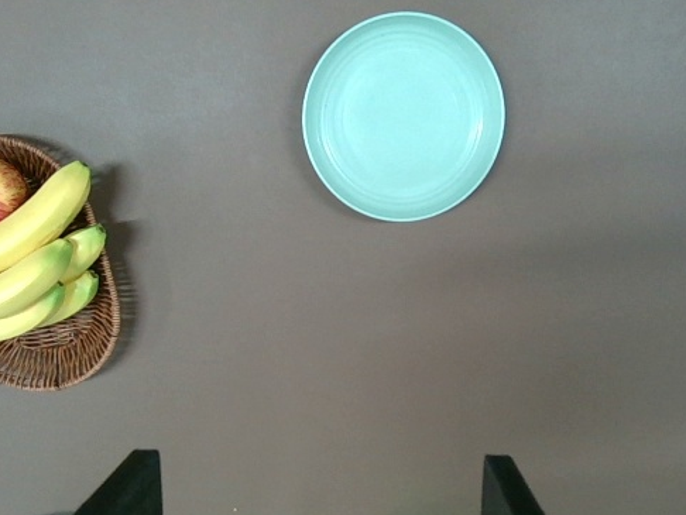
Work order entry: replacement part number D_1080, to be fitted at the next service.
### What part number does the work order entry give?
The part number given is D_1080.

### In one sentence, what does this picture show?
It shows a grey surface seen from above, with an empty turquoise plate, a wicker basket of fruit and the dark tips of a gripper.

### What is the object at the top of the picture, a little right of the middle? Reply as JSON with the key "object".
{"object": "plate"}

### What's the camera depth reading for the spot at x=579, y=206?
58.2 centimeters

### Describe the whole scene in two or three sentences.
A round turquoise plate sits empty on a plain grey surface. At the left edge, a brown woven basket holds a bunch of yellow-green bananas and a reddish fruit that is partly cut off. Two dark gripper fingers poke in from the bottom of the view.

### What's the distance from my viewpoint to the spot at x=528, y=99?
55.7 centimeters

